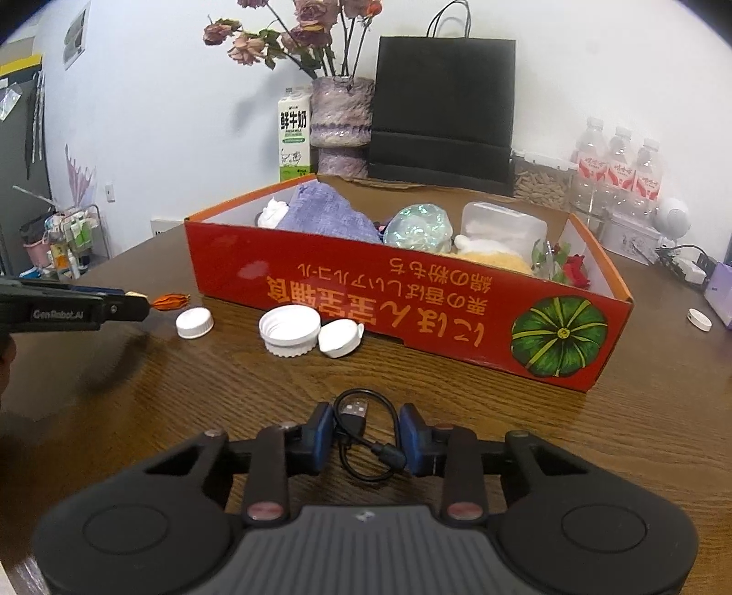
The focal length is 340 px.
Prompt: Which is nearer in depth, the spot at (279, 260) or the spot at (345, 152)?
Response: the spot at (279, 260)

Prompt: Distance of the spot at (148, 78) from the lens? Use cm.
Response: 78.0 centimeters

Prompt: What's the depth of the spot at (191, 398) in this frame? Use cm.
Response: 18.4 centimeters

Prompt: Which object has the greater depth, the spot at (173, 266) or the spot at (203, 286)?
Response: the spot at (173, 266)

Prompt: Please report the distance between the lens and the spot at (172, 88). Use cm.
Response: 77.6 centimeters

